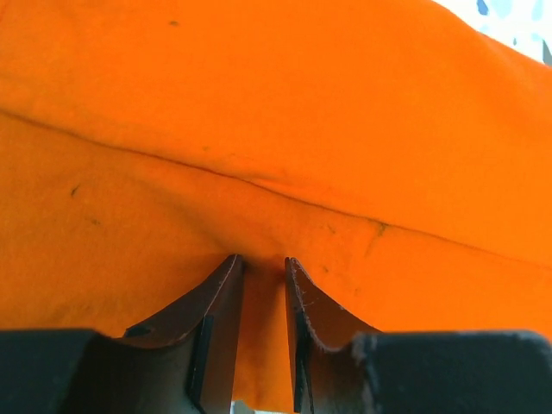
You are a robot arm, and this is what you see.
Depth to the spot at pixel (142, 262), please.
That's 13.5cm.

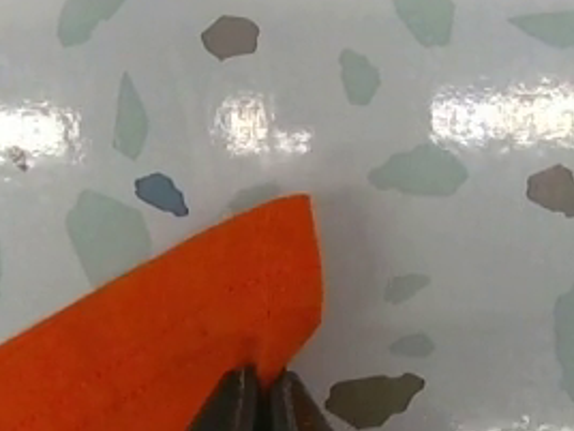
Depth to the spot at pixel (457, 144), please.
That's 15.7cm.

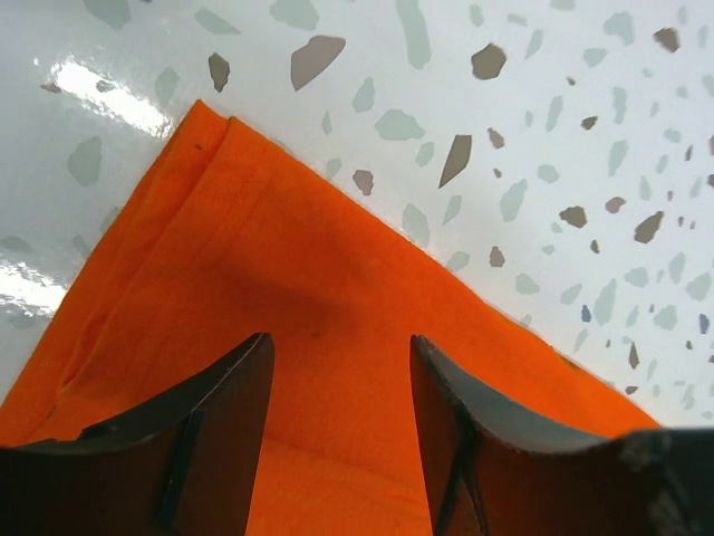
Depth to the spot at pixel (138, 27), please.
That's 14.3cm.

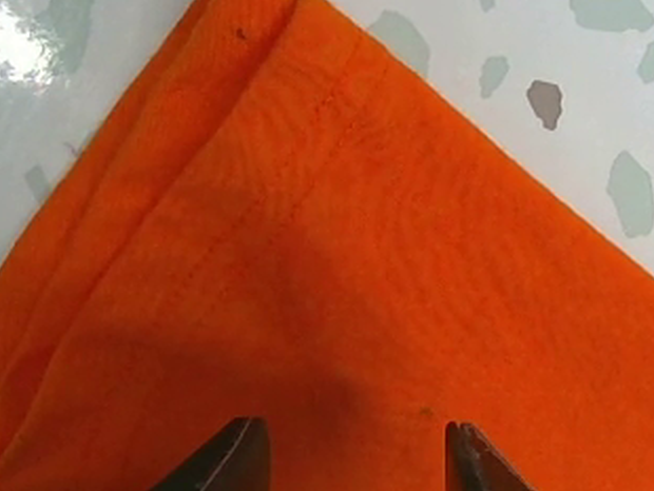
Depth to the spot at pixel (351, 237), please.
That's 16.5cm.

